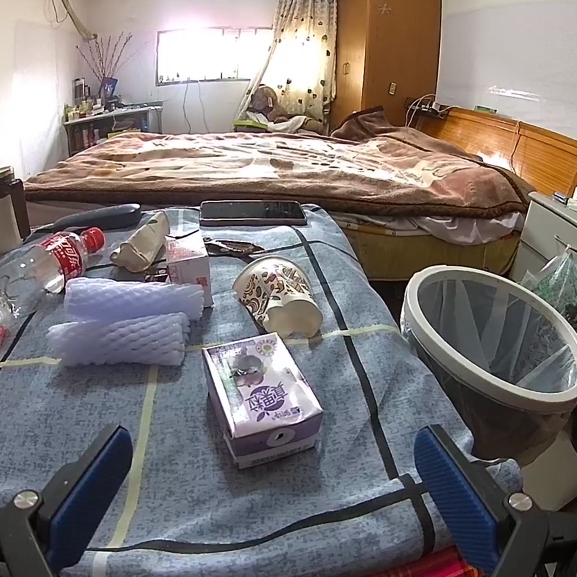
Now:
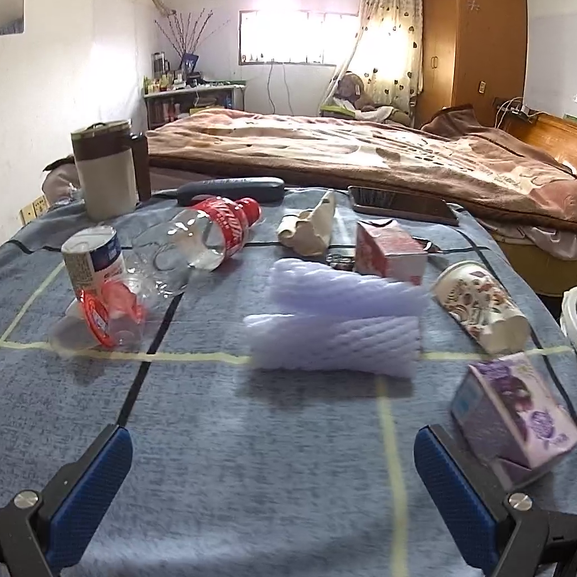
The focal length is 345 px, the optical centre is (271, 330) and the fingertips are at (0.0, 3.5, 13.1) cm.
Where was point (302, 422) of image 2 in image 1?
[83, 403]
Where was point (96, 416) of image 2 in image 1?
out of view
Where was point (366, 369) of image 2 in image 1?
[137, 360]
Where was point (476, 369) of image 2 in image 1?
[207, 351]
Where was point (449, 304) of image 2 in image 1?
[246, 298]
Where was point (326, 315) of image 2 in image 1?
[103, 319]
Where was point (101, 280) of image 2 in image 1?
out of view
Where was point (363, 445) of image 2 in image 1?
[123, 421]
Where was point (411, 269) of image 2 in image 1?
[195, 272]
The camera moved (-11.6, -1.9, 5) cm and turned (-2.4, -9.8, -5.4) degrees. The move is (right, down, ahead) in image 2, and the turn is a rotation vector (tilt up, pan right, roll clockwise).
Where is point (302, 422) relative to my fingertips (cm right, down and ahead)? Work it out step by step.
Same point in image 1: (83, 403)
Lens distortion: too large to triangulate
Depth: about 18.7 cm
Right of the camera: about 1.8 cm
Down from the camera: about 5.1 cm
From the fingertips = (right, down, depth) - fingertips = (1.8, 5.1, 18.7) - (0.0, 3.5, 13.1) = (1.8, 1.6, 5.6) cm
Between the fingers? no
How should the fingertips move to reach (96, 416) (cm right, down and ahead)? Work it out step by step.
Same point in image 1: out of view, so can't triangulate
Depth: about 18.5 cm
Right of the camera: about -10.6 cm
Down from the camera: about 5.2 cm
From the fingertips = (right, down, depth) - fingertips = (-10.6, 5.2, 18.5) - (0.0, 3.5, 13.1) = (-10.6, 1.7, 5.4) cm
Between the fingers? no
